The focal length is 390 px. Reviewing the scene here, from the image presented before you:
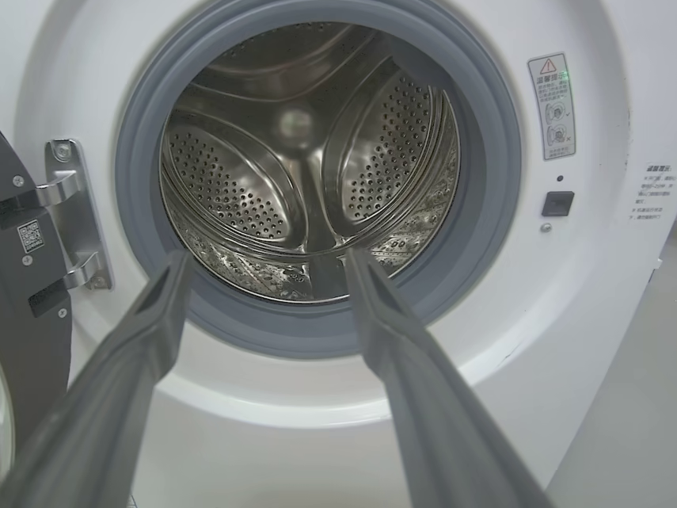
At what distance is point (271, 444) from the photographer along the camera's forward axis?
45.4 centimetres

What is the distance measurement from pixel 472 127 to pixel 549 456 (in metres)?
0.42

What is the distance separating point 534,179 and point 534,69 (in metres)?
0.09

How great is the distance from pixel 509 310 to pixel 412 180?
376mm

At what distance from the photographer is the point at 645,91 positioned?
1.004 ft

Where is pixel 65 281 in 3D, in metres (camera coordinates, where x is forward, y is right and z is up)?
(0.298, -0.229, -0.024)

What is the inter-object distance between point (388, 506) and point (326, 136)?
1.847ft

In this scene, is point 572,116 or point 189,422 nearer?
point 572,116

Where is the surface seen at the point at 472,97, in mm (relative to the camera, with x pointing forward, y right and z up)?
(310, 100, 119)

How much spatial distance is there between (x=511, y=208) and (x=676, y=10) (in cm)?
17.0

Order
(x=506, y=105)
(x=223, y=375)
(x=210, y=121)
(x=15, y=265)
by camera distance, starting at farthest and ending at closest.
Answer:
(x=210, y=121) > (x=223, y=375) > (x=506, y=105) > (x=15, y=265)

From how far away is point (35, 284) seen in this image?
263 mm

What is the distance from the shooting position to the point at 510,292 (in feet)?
1.34

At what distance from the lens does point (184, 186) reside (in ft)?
2.29

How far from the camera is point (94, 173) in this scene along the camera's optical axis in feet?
0.98

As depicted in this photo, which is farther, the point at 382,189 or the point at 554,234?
the point at 382,189

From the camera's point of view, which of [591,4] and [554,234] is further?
[554,234]

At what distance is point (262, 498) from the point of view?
0.51 m

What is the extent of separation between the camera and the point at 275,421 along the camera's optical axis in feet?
1.44

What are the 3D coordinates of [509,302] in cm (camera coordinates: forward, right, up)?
(41.4, 16.5, -4.7)

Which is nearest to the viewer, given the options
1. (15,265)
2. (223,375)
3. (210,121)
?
(15,265)

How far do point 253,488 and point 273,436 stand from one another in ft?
0.36

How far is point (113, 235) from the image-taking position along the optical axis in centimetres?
32.9
